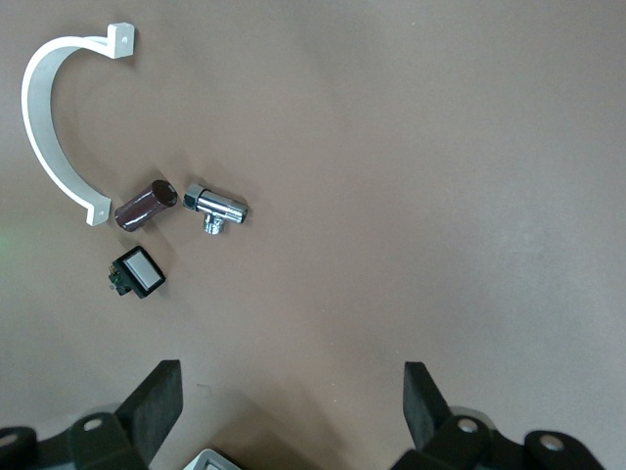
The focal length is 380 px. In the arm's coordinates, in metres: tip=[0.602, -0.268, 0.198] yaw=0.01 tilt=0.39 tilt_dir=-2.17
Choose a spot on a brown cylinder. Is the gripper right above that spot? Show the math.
Brown cylinder: pixel (159, 196)
Going straight down, the gripper lands at: (354, 219)
Error right in the picture ≈ -0.184 m
Error up in the picture ≈ 0.020 m
Picture right, in the arm's axes = (cos(yaw), sin(yaw)) = (cos(0.01), sin(0.01)) = (1.000, 0.010)
Picture up, in the arm's axes = (-sin(yaw), cos(yaw)) = (-0.010, 1.000)
Move = error right × picture right + error up × picture up = -0.184 × (1.000, 0.010) + 0.020 × (-0.010, 1.000) = (-0.184, 0.018) m
Target = tip + move = (0.602, -0.268) + (-0.184, 0.018) = (0.418, -0.250) m
Distance to move = √((-0.184)² + 0.018²) = 0.185 m
Lined up (within 0.02 m)? 0.185 ≥ 0.02, so no
